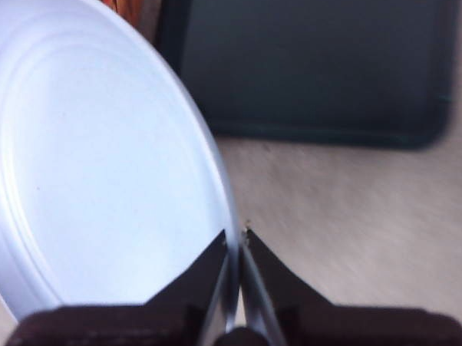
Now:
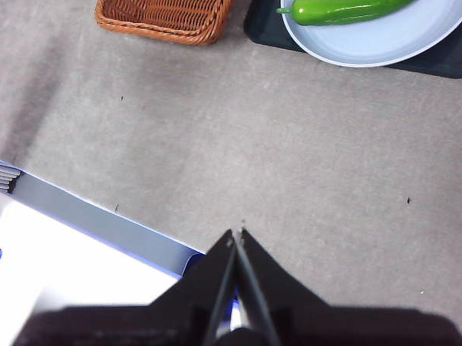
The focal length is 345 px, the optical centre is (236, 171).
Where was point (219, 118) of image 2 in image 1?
hidden
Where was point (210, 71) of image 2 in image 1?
hidden
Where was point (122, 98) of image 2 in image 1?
hidden
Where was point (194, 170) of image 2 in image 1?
hidden
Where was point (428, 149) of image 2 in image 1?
[401, 258]
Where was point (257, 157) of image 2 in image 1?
hidden
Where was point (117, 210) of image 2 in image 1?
out of view
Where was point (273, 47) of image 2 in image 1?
hidden
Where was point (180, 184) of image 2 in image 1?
hidden
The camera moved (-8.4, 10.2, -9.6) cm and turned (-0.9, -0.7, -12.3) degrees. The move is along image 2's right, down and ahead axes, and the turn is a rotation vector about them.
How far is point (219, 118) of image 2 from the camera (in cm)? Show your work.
Same point in image 1: hidden, so can't triangulate
Depth by eye: about 43.0 cm
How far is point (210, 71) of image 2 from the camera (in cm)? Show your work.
Same point in image 1: hidden, so can't triangulate
Depth by eye: about 45.0 cm
